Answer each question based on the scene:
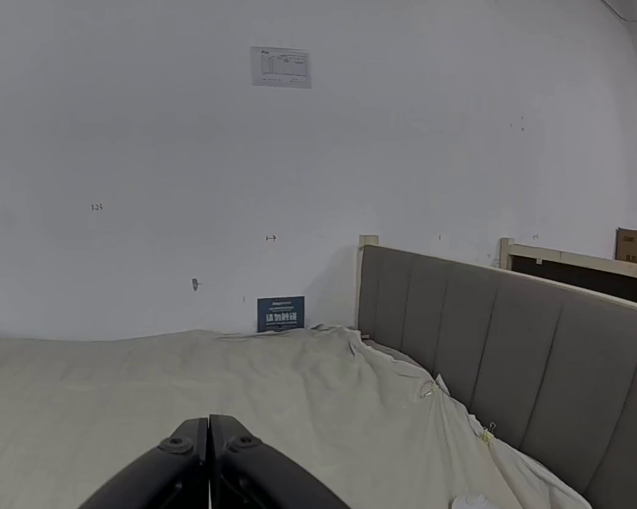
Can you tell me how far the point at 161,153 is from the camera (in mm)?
1074

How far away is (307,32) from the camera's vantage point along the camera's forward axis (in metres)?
1.215

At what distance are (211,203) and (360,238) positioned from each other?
56.1 cm

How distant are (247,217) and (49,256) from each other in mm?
739

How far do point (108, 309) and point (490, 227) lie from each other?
1712 millimetres

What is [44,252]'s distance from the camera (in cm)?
95.0

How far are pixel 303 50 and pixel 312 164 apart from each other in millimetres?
460

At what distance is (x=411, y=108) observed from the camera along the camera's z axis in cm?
139.9

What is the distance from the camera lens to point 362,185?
4.413ft

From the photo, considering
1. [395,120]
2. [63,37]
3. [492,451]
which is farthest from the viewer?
[395,120]

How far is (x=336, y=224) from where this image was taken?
132.1cm

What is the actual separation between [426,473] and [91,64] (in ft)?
4.930

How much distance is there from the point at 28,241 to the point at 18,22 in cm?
92.0

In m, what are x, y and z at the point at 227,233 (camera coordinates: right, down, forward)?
(-0.316, -0.076, 1.182)

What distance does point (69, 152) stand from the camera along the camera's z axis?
37.51 inches

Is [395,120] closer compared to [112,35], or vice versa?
[112,35]

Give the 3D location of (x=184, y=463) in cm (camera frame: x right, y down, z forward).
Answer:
(-3.0, 5.1, 7.0)

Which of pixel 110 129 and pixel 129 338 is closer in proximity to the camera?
pixel 110 129

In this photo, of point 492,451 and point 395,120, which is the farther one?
point 395,120

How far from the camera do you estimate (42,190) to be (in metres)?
0.927

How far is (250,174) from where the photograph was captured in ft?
3.907

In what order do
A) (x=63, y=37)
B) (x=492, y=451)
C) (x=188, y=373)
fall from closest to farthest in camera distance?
(x=492, y=451) < (x=188, y=373) < (x=63, y=37)

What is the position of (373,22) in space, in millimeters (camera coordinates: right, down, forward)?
(304, -988, 1311)
